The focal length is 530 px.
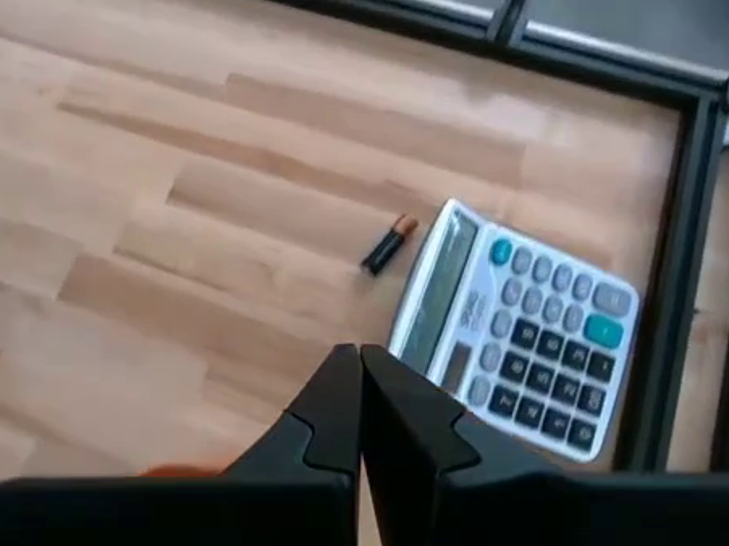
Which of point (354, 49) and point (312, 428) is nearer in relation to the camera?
point (312, 428)

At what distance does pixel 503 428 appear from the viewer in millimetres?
319

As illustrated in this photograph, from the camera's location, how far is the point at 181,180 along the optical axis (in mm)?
370

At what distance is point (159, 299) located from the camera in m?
0.346

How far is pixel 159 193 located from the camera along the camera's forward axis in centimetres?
36.6

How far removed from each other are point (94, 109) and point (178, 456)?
0.263m

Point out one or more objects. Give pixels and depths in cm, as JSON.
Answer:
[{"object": "grey calculator", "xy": [524, 331], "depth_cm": 33.1}]

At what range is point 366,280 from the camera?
35.8 centimetres

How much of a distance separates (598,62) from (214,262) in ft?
1.028

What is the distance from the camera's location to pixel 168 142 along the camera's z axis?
377 millimetres

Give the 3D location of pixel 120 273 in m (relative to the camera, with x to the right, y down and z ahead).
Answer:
(-0.169, 0.001, 0.349)

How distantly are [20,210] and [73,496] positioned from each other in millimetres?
403

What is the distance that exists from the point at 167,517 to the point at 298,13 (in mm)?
439

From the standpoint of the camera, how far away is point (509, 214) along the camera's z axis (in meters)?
0.376

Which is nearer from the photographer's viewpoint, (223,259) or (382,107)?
(223,259)

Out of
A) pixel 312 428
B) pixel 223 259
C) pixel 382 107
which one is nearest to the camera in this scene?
pixel 312 428

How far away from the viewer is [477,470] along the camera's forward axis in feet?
0.197

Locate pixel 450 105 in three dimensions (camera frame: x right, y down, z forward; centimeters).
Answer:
(6.2, -12.4, 39.6)
